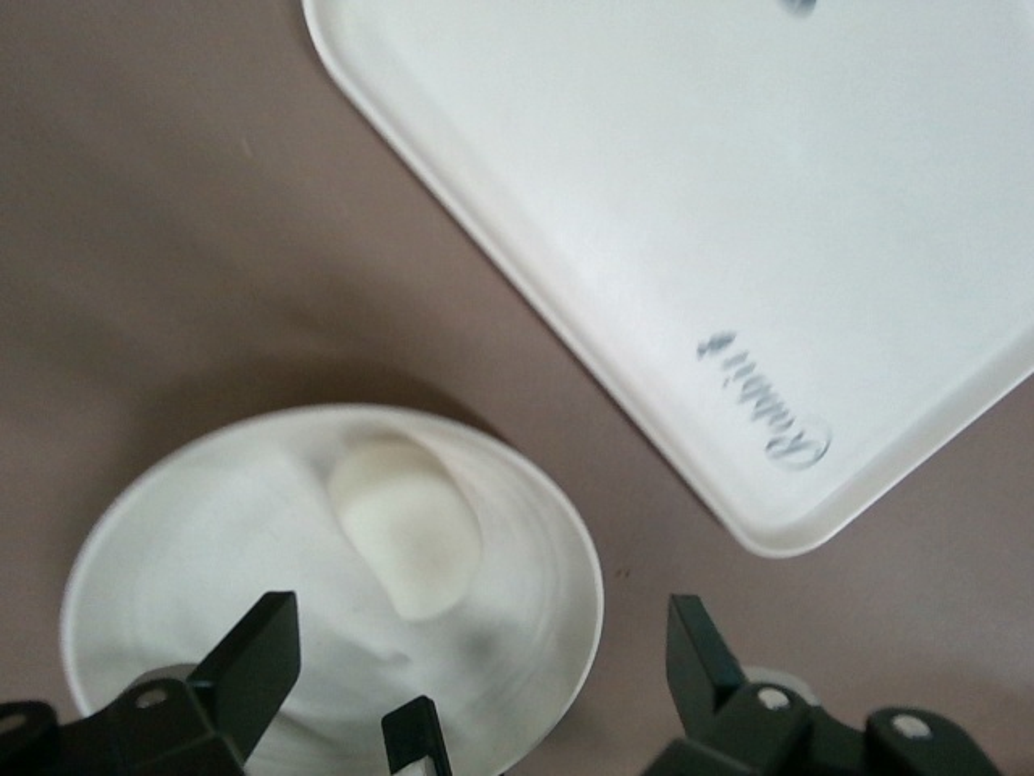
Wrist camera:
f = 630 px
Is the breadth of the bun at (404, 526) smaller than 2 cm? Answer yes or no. no
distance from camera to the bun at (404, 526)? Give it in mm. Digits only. 236
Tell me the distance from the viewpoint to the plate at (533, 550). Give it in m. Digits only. 0.262
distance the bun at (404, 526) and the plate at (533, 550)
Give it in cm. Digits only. 5.8
